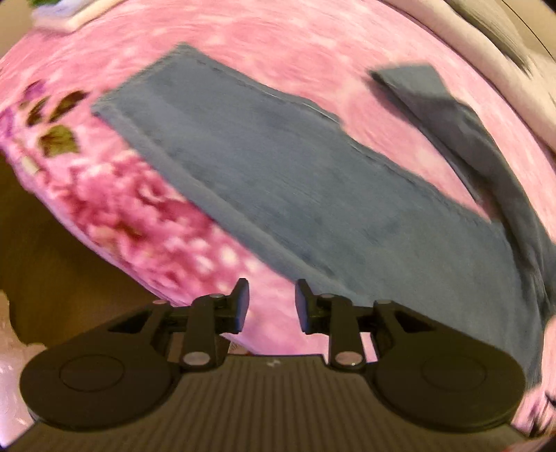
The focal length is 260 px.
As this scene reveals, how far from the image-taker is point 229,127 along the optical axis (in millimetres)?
272

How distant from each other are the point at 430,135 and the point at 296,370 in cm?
41.2

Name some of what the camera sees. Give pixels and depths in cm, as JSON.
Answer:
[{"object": "pink floral blanket", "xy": [278, 45], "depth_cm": 32.9}]

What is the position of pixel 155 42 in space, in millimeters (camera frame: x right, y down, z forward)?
(-180, -282, 286)

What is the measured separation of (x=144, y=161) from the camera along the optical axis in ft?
0.792

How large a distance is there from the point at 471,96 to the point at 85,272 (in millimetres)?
1272

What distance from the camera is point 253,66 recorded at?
30.6 centimetres

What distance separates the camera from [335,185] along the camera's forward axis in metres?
0.282

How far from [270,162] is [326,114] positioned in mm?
110

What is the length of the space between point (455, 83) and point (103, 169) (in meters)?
0.666

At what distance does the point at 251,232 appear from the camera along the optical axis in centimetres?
24.9

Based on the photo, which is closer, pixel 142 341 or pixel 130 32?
pixel 142 341

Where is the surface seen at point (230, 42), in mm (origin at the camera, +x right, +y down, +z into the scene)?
(-67, -278, 312)

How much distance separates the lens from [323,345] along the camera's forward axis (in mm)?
237

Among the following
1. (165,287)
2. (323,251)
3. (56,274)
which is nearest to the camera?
(165,287)

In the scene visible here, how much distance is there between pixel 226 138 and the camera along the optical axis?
0.268 metres

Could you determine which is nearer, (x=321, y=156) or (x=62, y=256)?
(x=321, y=156)

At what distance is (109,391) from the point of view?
0.044m
